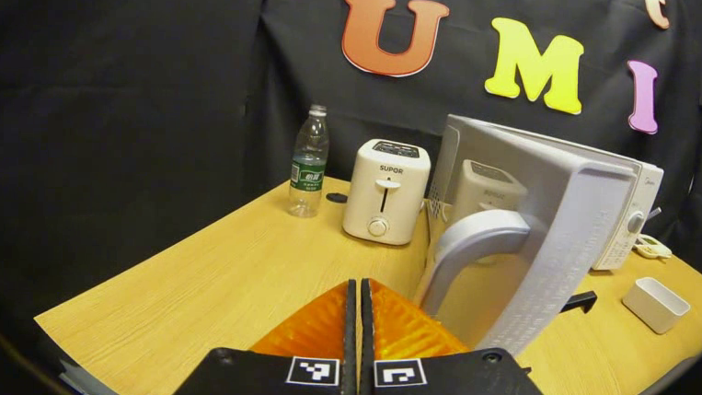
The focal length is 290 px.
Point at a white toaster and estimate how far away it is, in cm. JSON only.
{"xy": [390, 174], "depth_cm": 41.7}
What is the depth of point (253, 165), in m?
0.820
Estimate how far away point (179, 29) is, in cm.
51.7
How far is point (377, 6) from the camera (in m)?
0.735
